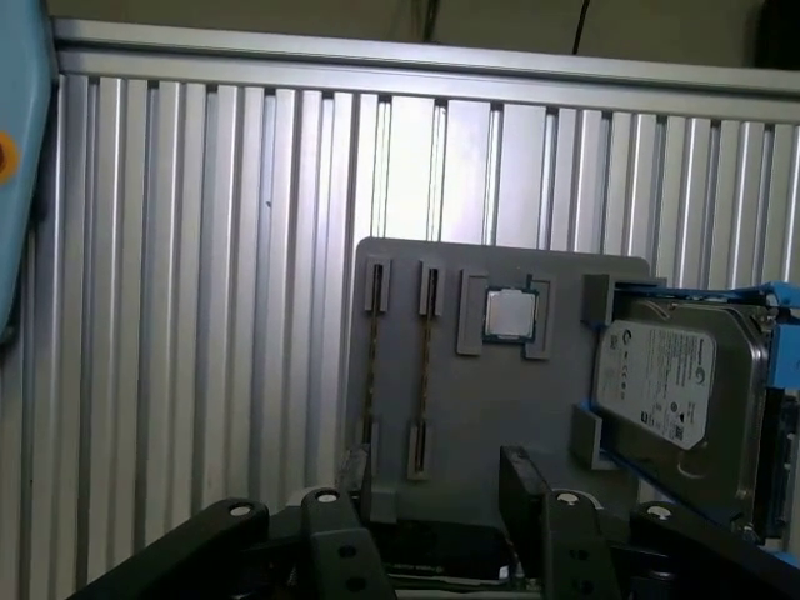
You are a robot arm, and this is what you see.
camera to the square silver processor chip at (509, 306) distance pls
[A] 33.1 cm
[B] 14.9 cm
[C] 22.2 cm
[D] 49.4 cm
[A]

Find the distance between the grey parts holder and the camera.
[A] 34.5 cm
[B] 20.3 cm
[A]

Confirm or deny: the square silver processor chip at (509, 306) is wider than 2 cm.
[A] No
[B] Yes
[B]

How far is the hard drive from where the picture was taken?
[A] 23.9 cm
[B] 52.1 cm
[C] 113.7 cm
[A]

